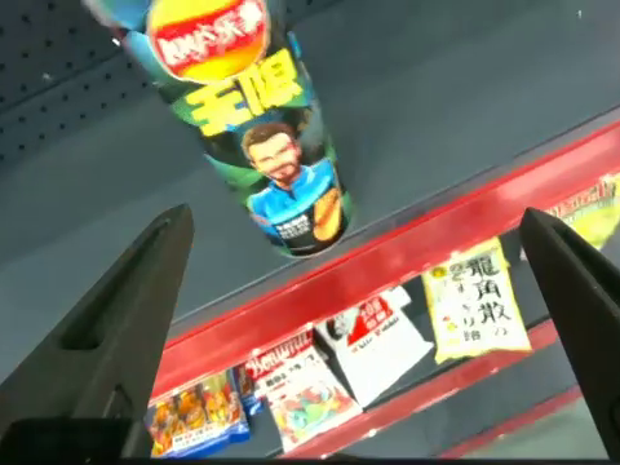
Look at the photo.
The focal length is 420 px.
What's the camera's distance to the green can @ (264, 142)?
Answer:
It's 20.6 cm away.
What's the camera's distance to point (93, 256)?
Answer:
It's 35.4 cm away.
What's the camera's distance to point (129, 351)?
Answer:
It's 8.7 cm away.
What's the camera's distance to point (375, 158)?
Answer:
It's 31.4 cm away.
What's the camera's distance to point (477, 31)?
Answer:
It's 36.1 cm away.
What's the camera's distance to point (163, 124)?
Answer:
It's 43.2 cm away.
